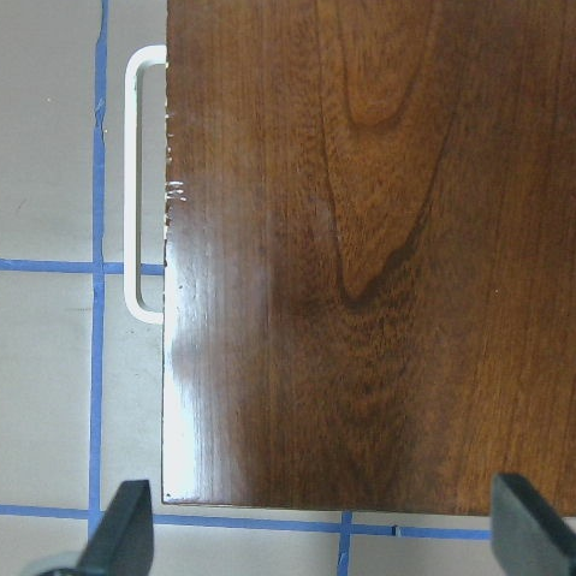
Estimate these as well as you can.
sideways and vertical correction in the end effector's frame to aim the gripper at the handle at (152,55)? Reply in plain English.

The in-plane displacement from the gripper axis to the handle at (152,55) amounts to 0.086 metres left and 0.175 metres up.

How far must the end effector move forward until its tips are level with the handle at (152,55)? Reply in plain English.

For the fingertips to be even with the handle at (152,55), the arm must advance 0.188 metres.

